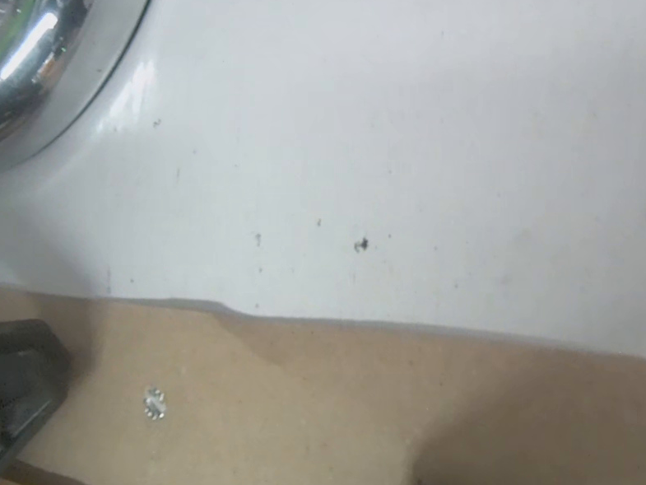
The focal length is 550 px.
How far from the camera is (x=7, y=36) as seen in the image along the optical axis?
0.14 metres

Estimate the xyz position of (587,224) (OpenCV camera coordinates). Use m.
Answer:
(0.044, -0.003, 0.088)

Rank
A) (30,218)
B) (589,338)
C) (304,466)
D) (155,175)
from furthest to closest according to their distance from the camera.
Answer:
(30,218)
(155,175)
(304,466)
(589,338)

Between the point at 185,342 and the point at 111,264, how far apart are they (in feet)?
0.10

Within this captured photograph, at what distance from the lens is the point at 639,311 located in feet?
0.28

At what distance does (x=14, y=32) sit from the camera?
0.13m

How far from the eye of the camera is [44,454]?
150mm

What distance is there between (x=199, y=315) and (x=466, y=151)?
0.07m

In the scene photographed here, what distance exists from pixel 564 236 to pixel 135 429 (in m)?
0.10

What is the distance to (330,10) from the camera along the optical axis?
0.11 meters

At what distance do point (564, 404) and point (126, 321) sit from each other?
98 mm

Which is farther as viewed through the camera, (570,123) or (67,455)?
(67,455)

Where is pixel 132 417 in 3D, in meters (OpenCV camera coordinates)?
(-0.044, 0.037, 0.136)

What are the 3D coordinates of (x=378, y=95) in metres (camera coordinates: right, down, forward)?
(0.011, -0.027, 0.106)

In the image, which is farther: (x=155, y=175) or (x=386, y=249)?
(x=155, y=175)

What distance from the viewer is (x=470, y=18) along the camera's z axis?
0.10 m

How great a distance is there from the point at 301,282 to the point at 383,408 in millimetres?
28

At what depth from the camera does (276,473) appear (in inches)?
4.55

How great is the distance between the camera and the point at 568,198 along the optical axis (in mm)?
89

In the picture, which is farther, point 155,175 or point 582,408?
point 155,175

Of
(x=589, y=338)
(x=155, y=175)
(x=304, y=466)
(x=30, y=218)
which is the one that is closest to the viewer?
(x=589, y=338)

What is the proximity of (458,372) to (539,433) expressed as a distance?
15 mm

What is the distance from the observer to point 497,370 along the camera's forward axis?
95 millimetres
